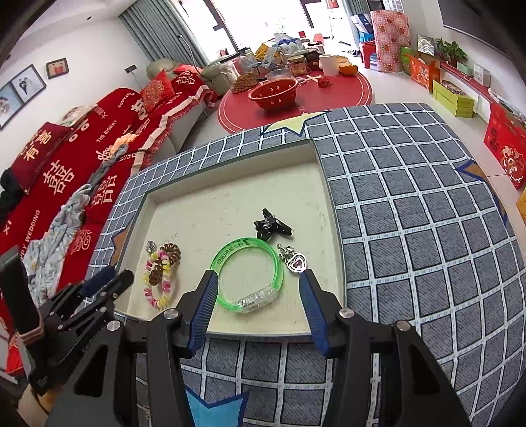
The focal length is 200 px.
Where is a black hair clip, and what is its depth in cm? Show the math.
Position in the image: (269, 226)
Opposite edges: (263, 240), (279, 219)
Size in pixels = sqrt((279 - 263)^2 + (240 - 219)^2) = 26 px
Actual size ≈ 2.6 cm
Distance = focal length * actual size / size in pixels = 200 * 2.6 / 26 = 20.0 cm
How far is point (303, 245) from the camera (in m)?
0.193
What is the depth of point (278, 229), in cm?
19.8
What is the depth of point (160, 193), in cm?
31.6
